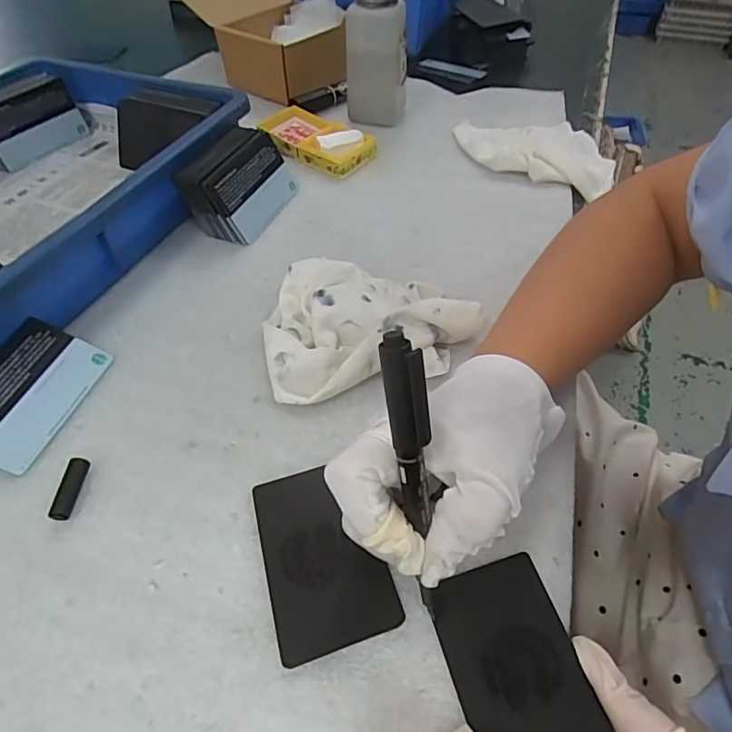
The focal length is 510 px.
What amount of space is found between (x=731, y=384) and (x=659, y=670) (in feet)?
3.952

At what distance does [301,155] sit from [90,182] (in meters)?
0.182

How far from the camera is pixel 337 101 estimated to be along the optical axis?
0.541 m

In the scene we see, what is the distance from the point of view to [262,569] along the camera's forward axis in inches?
9.83

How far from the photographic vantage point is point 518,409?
232mm

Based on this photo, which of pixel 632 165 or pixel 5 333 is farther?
pixel 632 165

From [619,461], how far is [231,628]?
13.04 inches

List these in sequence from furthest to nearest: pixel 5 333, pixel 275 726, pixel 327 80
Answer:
pixel 327 80
pixel 5 333
pixel 275 726

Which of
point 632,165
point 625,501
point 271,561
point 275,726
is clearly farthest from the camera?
point 632,165

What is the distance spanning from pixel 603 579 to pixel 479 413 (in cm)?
25.9

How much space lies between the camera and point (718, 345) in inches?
50.81

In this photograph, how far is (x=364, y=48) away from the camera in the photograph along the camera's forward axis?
47.1 cm

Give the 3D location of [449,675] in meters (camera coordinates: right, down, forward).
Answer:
(0.036, 0.130, 0.220)

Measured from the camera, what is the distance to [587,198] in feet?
1.466

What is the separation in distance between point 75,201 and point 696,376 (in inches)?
54.05

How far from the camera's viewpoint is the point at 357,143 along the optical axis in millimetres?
462

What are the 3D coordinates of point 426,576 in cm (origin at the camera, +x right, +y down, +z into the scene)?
(2.4, 8.3, 20.3)

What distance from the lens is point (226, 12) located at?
2.110ft

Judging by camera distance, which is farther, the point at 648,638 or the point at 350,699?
the point at 648,638

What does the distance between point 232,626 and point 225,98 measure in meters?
0.395

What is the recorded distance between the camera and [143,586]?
9.66 inches

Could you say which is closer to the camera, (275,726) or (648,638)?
(275,726)

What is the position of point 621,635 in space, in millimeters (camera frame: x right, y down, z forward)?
(175, 183, 348)
